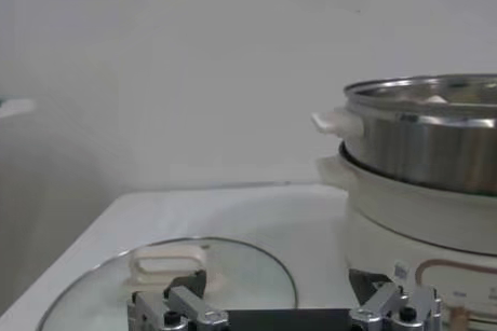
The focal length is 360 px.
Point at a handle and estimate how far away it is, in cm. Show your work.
Pixel: (337, 123)
Opposite edges: (315, 126), (362, 120)
Size in pixels = sqrt((362 - 315)^2 + (126 - 120)^2) = 47 px
Actual size: about 4.7 cm
Distance from the camera = focal length * actual size / size in pixels = 360 * 4.7 / 47 = 36.0 cm
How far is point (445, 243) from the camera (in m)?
0.319
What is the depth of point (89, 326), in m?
0.379
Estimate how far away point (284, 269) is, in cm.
45.7
